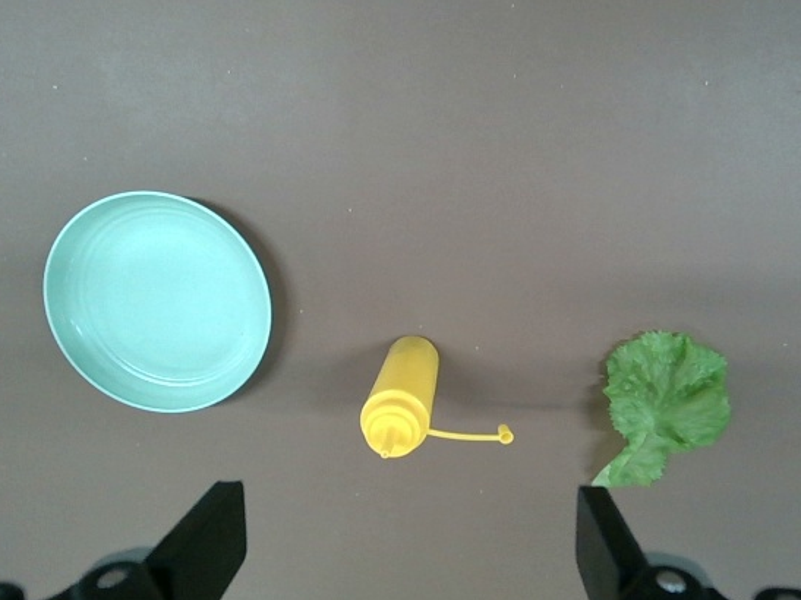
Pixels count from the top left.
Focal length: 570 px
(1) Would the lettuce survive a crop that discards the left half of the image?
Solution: yes
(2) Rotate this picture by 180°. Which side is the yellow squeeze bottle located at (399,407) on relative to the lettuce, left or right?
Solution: right
